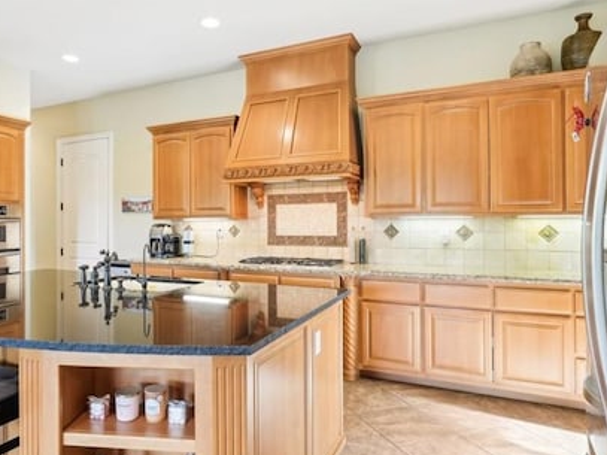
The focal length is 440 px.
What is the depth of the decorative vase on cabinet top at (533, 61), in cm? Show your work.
Edges: (510, 63), (552, 63)
Actual size ≈ 32.7 cm
Size in the image = 552 - 510 = 42 px
Distance = focal length × actual size / size in the image = 440 × 32.7 / 42 = 342.6 cm
